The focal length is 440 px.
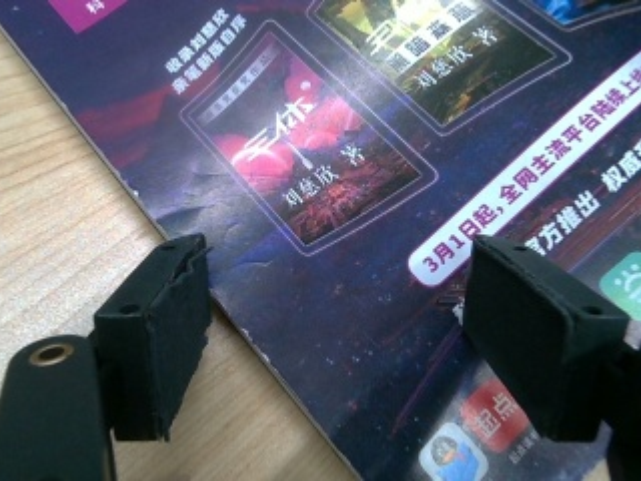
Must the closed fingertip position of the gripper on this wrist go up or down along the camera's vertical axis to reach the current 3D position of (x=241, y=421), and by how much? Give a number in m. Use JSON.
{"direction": "down", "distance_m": 0.033}

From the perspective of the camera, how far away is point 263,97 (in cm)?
11.4

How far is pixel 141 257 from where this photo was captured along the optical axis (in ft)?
0.350

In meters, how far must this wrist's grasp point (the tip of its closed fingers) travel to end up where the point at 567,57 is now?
0.080

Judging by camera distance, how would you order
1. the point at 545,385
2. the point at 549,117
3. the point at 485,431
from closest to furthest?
1. the point at 545,385
2. the point at 485,431
3. the point at 549,117

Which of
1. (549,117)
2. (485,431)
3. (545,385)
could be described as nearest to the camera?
(545,385)

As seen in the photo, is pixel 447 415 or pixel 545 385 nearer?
pixel 545 385

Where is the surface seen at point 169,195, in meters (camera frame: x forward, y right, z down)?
(0.103, -0.037, -0.011)

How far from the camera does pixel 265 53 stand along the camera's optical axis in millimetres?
121

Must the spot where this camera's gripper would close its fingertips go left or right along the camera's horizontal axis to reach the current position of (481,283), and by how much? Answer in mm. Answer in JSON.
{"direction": "right", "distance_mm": 27}

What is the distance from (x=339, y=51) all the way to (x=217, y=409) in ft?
0.321

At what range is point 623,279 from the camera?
9.7 centimetres

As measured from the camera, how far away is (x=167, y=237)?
0.328 ft

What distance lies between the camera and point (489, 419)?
0.291 feet

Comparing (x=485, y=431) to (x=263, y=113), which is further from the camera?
(x=263, y=113)

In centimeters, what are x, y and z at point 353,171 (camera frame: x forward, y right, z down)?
(10.6, 0.8, -1.7)

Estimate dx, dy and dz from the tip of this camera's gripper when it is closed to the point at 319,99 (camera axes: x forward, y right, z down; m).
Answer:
(0.001, -0.005, -0.044)

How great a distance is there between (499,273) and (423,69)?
63 mm

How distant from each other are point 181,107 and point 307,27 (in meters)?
0.044

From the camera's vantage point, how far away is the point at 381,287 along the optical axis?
0.318 ft

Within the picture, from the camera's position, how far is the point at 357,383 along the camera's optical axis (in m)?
0.091

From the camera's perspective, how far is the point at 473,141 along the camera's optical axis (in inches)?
4.27

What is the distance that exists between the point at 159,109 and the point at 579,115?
10.6 centimetres

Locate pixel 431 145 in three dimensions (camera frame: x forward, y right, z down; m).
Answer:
(0.109, 0.027, -0.024)

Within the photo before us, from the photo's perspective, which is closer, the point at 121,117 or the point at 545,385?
the point at 545,385

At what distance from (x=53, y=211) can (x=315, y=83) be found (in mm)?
76

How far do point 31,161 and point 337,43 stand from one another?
0.296 feet
